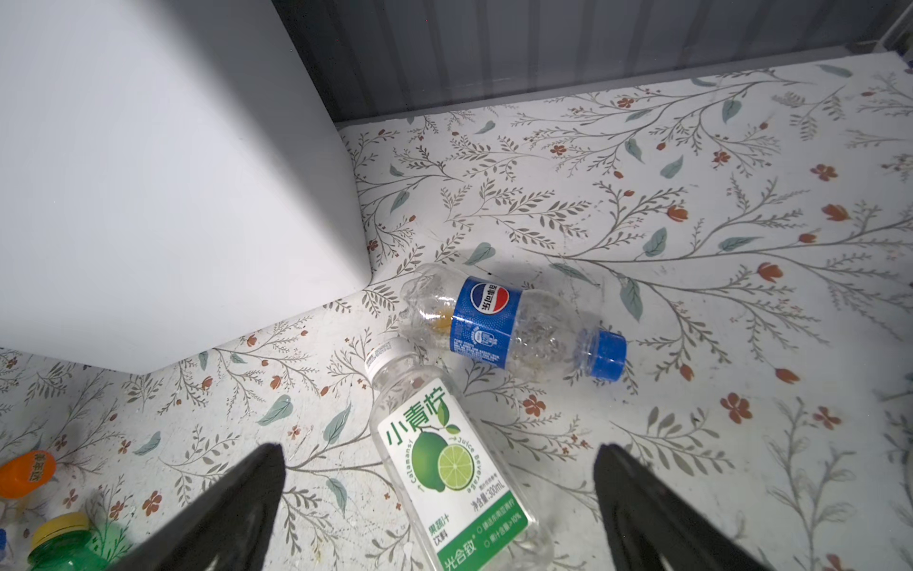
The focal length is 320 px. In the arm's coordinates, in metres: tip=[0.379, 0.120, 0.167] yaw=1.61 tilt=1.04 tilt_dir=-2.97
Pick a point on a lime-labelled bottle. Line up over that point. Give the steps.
Lime-labelled bottle: at (464, 502)
Spot straight below the gripper: (479, 476)
Error right in the image ≈ -0.010 m
Error up in the image ≈ -0.013 m
Image right, in the arm's axes = (cos(yaw), sin(yaw)) = (cos(1.61), sin(1.61)) = (-0.039, 0.999)
Image up, in the arm's axes = (-sin(yaw), cos(yaw)) = (-0.999, -0.039)
Move = error right × image right + error up × image up = -0.010 × (-0.039, 0.999) + (-0.013) × (-0.999, -0.039) = (0.013, -0.009) m
Target = tip + move = (0.379, 0.120) + (0.013, -0.009) = (0.392, 0.111) m
Length of the move = √(0.013² + (-0.009)²) = 0.016 m
Lined up already (within 0.02 m)? 0.016 < 0.02, so yes
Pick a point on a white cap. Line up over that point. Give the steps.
White cap: at (394, 348)
Spot straight below the gripper: (479, 476)
Error right in the image ≈ -0.058 m
Error up in the image ≈ 0.079 m
Image right, in the arm's axes = (cos(yaw), sin(yaw)) = (cos(1.61), sin(1.61)) = (-0.039, 0.999)
Image up, in the arm's axes = (-sin(yaw), cos(yaw)) = (-0.999, -0.039)
Move = error right × image right + error up × image up = -0.058 × (-0.039, 0.999) + 0.079 × (-0.999, -0.039) = (-0.077, -0.061) m
Target = tip + move = (0.379, 0.120) + (-0.077, -0.061) = (0.302, 0.059) m
Length of the move = √((-0.077)² + (-0.061)²) = 0.098 m
Lined up already (within 0.02 m)? 0.098 ≥ 0.02, so no
